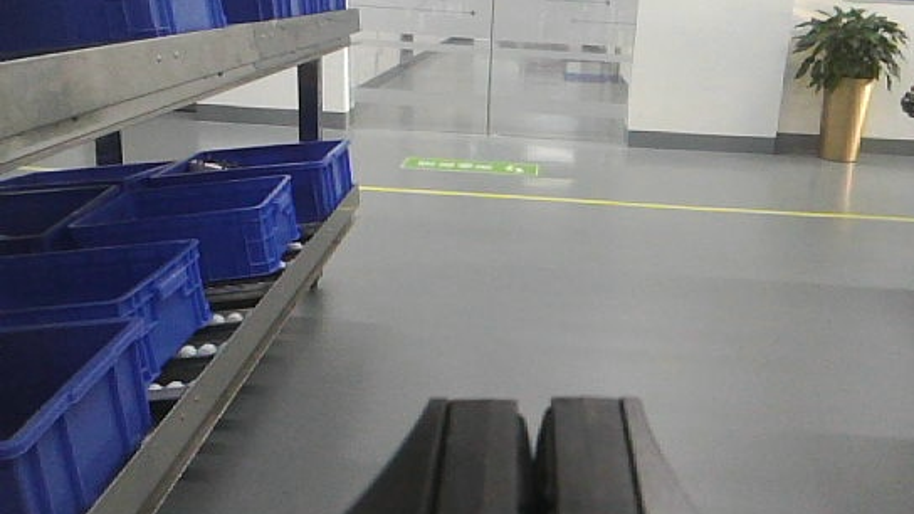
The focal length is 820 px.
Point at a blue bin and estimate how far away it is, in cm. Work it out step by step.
Position in the image: (241, 222)
Opposite edges: (75, 241), (296, 225)
Size in the image = sqrt((296 - 75)**2 + (241 - 225)**2) = 222 px
Real size ~ 48.6 cm
Depth = focal length * real size / size in the image = 820 * 48.6 / 222 = 179.5 cm
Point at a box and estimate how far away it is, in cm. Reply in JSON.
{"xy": [73, 385], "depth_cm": 96.9}
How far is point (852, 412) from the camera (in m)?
2.075
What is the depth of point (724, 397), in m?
2.114
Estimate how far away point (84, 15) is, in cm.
122.2
